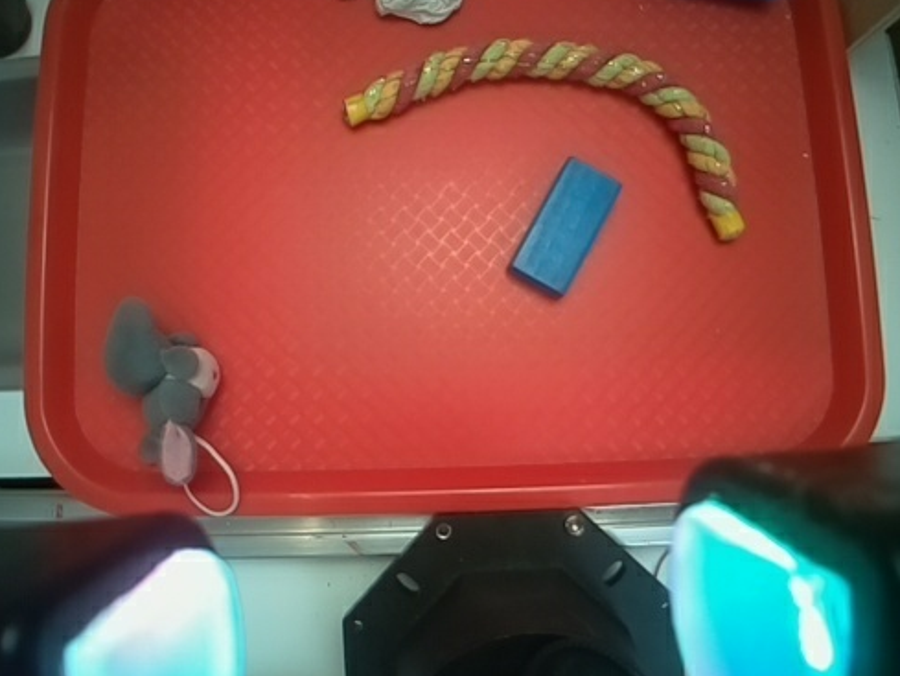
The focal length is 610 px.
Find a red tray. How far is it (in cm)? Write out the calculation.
Position in the image: (402, 380)
Opposite edges: (34, 218), (864, 201)
Size in pixels = sqrt((864 - 34)^2 + (218 - 201)^2) = 830 px
True size ≈ 40.2 cm
Depth = focal length * true size / size in pixels = 610 * 40.2 / 830 = 29.5 cm
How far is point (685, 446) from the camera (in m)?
0.29
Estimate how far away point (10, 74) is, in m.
0.30
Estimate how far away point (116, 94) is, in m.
0.30
